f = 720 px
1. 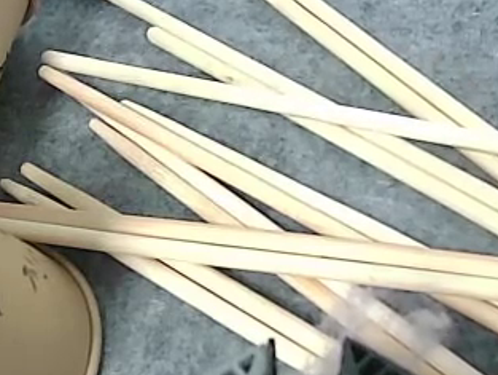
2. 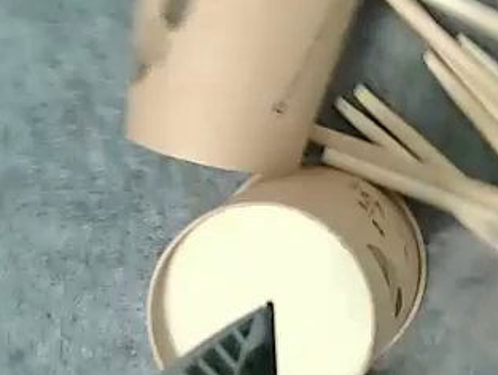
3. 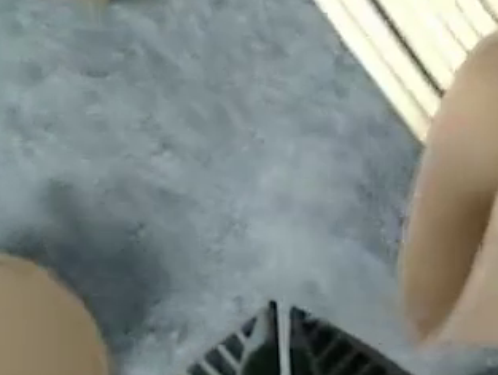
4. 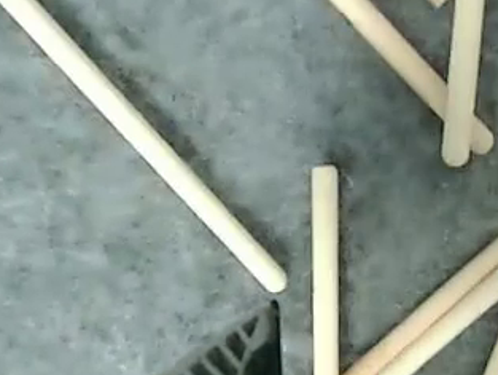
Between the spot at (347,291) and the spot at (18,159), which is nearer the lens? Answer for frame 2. the spot at (347,291)
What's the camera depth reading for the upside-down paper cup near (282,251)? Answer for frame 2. approximately 17.8 cm
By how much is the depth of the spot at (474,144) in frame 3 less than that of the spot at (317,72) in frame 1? 5.3 cm
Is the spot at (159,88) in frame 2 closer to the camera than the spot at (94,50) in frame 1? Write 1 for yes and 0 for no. 1
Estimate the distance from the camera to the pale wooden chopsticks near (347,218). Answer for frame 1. approximately 19.4 cm
